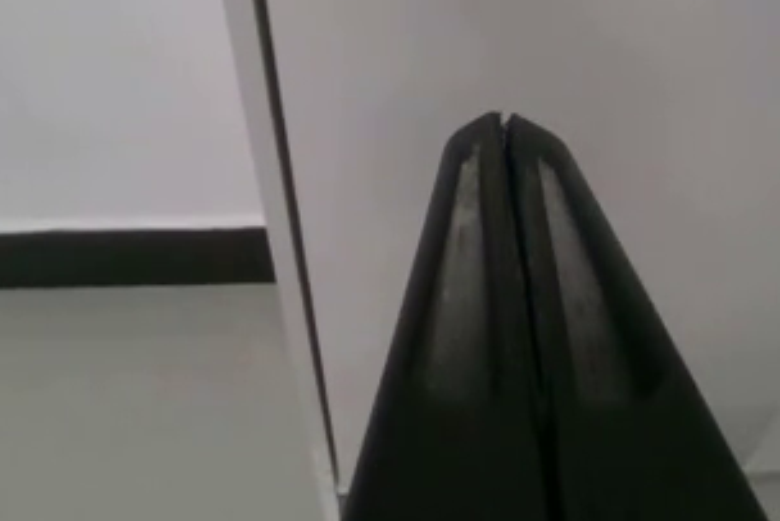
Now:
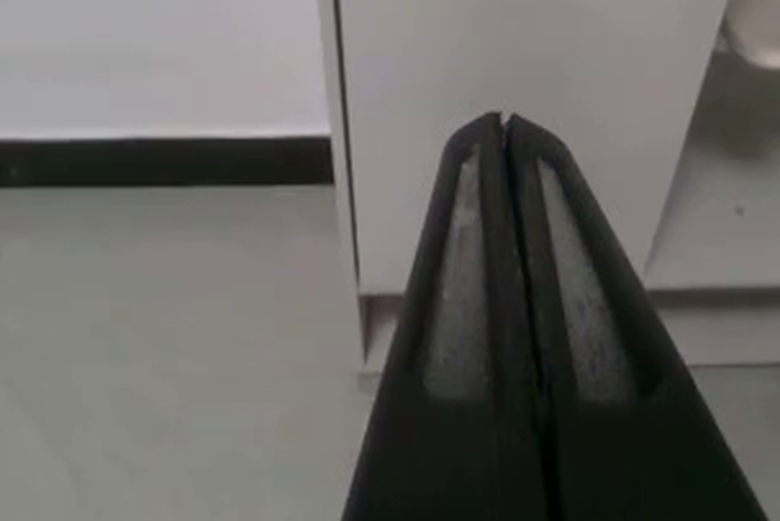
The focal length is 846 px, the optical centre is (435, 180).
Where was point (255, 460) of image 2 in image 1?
out of view
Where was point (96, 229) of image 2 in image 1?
out of view
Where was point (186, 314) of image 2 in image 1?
[106, 476]
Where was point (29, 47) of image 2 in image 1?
out of view
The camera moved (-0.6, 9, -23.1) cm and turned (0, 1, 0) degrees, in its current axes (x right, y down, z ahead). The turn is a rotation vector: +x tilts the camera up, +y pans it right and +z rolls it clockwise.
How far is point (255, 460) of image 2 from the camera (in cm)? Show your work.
Match in image 1: out of view, so can't triangulate
Depth by eye: about 77.5 cm
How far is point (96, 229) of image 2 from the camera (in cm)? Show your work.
Match in image 1: out of view, so can't triangulate
Depth by eye: about 94.6 cm
